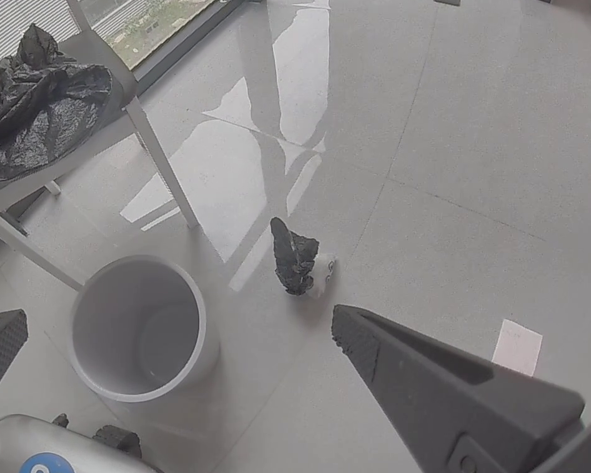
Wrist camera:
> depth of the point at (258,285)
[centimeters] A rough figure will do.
72 centimeters
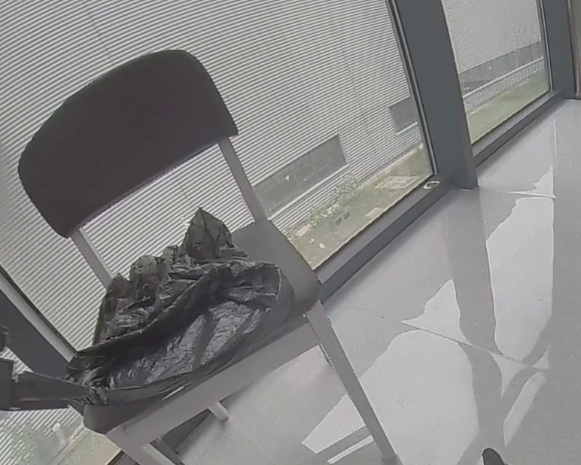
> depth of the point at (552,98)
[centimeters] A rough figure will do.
215 centimeters
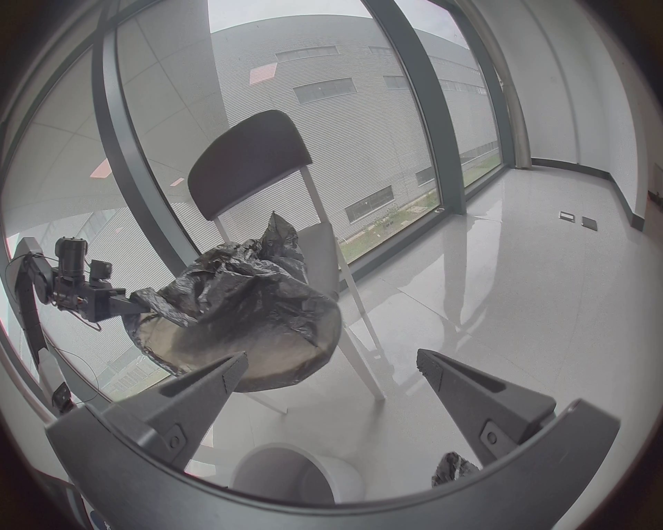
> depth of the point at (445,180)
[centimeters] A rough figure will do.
99 centimeters
